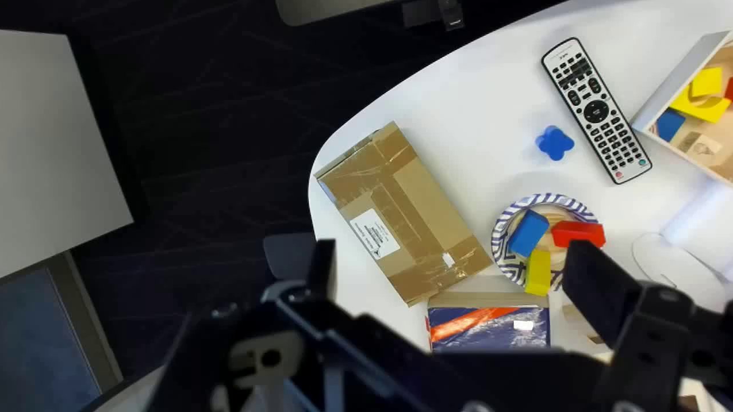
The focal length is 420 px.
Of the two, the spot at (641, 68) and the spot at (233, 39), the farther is the spot at (233, 39).
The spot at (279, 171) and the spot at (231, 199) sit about 0.26 m from each other.
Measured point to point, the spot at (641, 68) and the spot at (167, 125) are 1.63 m apart.
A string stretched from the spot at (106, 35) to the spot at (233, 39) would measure 0.55 m.
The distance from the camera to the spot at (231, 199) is 1.71 m.
